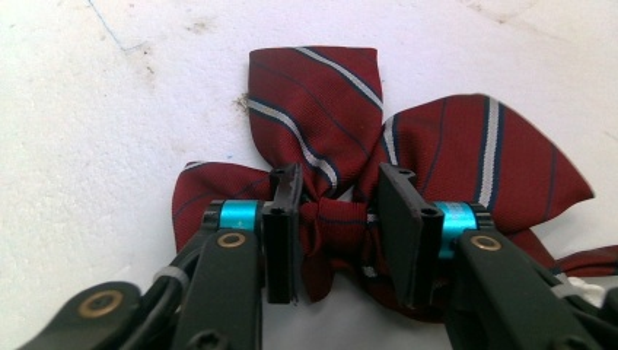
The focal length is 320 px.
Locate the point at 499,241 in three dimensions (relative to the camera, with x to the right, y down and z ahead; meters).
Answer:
(0.041, 0.014, 0.068)

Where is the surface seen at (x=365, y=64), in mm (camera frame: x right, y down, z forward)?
(24, -47, 136)

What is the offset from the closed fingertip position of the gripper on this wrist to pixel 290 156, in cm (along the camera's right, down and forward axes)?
(-1.6, -1.4, -0.6)

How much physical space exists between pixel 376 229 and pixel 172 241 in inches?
2.76

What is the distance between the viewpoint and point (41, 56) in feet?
0.559

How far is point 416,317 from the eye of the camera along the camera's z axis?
0.088m

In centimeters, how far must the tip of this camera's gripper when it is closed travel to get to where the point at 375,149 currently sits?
2.2

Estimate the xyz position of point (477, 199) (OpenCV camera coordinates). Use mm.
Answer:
(50, 7, 94)

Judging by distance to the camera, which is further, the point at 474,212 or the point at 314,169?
the point at 314,169

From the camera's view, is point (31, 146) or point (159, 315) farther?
point (31, 146)

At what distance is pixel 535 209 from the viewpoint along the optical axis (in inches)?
3.64

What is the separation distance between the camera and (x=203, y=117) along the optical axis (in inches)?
5.74

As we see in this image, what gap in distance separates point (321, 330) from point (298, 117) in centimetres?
7.2

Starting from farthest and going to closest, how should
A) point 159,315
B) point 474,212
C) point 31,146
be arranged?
point 31,146, point 474,212, point 159,315

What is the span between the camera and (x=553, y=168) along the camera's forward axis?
97mm

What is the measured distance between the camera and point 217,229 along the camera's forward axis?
3.10 inches

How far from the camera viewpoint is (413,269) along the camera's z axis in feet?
0.240

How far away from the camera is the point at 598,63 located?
0.523 ft

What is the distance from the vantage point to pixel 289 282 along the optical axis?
7.8cm

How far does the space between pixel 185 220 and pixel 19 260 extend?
0.236 ft

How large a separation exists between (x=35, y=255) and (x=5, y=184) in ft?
0.132

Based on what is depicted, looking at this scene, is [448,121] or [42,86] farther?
[42,86]

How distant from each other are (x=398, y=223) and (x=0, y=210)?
5.99 inches

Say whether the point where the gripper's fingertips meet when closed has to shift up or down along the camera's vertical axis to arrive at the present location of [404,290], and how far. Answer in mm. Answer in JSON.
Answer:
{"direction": "down", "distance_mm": 20}

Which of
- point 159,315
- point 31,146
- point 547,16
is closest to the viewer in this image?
point 159,315

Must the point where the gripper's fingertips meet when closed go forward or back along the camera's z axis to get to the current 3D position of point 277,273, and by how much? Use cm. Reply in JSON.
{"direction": "back", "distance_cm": 3.7}
